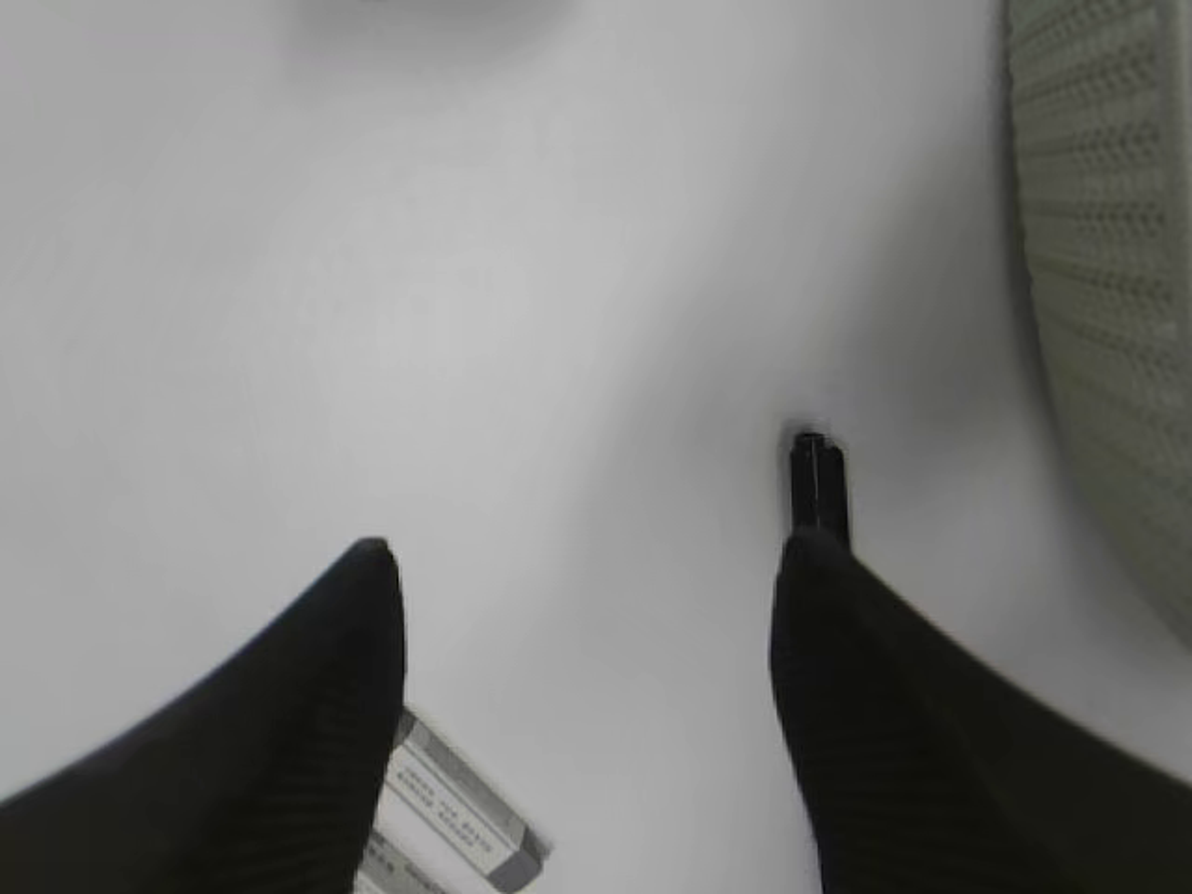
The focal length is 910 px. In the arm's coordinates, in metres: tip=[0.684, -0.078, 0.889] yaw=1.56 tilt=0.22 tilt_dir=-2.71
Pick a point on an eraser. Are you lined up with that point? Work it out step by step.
Eraser: pixel (466, 799)
Where the gripper would land: (624, 410)
Gap right in the picture: about -0.042 m
Gap up in the picture: about -0.109 m
Picture right, in the arm's axes = (cos(yaw), sin(yaw)) = (cos(1.56), sin(1.56)) = (0.011, 1.000)
Picture up, in the arm's axes = (-sin(yaw), cos(yaw)) = (-1.000, 0.011)
Move = gap right * picture right + gap up * picture up = -0.042 * (0.011, 1.000) + (-0.109) * (-1.000, 0.011) = (0.109, -0.043) m
Target = tip + move = (0.684, -0.078) + (0.109, -0.043) = (0.793, -0.121) m
Distance to move = sqrt(0.109^2 + (-0.043)^2) = 0.117 m
Lined up (within 0.02 m)? 0.117 >= 0.02, so no
